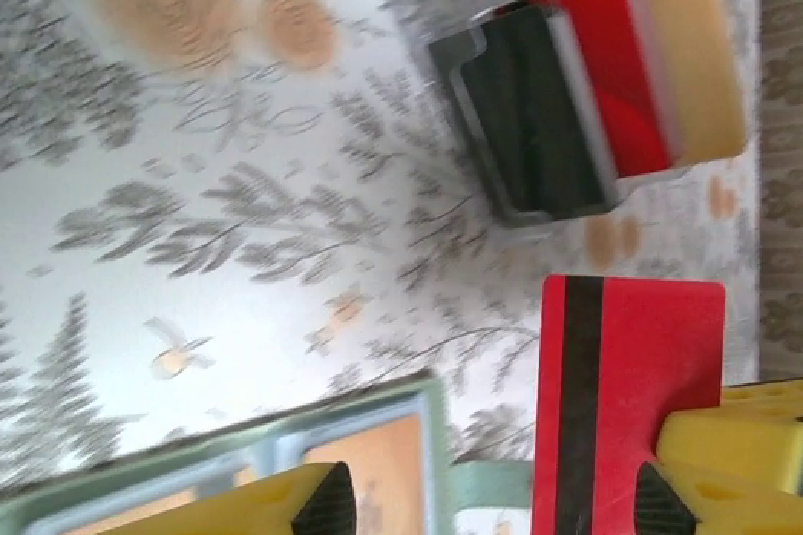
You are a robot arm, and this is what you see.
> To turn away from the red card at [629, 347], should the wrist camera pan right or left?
left
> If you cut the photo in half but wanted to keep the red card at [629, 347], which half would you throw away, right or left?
left
